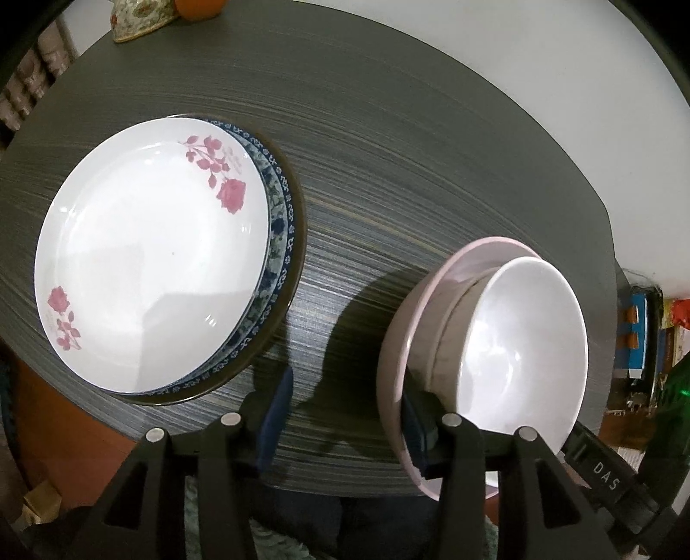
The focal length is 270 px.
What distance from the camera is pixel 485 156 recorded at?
0.243 metres

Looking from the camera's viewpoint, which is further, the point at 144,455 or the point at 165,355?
the point at 165,355

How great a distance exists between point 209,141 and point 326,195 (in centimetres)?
8.9

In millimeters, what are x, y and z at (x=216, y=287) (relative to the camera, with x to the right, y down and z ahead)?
(-71, 4, 136)

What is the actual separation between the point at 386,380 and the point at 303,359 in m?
0.076

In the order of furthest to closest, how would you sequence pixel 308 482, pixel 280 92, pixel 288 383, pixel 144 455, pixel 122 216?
pixel 280 92
pixel 308 482
pixel 122 216
pixel 288 383
pixel 144 455

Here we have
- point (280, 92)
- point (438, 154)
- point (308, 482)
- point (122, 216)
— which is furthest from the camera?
point (438, 154)

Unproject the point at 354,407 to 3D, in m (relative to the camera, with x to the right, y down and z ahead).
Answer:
(0.007, 0.087, 0.169)

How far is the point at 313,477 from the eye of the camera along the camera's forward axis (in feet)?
0.501

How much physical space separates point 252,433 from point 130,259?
13.2 cm

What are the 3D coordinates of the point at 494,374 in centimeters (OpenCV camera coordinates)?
(9.6, 5.9, 14.5)

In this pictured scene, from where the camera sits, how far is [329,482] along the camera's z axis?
0.155 metres

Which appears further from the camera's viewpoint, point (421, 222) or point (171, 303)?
point (421, 222)

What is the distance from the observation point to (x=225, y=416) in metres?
0.074

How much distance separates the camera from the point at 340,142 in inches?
7.67

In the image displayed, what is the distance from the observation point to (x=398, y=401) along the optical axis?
0.091m

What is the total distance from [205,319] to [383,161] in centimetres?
17.4

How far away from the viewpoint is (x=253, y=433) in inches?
2.73

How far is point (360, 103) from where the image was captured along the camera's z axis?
0.208 m

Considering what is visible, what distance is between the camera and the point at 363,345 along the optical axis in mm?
177

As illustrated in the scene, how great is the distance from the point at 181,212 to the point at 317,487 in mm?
209

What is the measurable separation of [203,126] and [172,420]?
7.45 inches

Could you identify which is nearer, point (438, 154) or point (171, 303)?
point (171, 303)
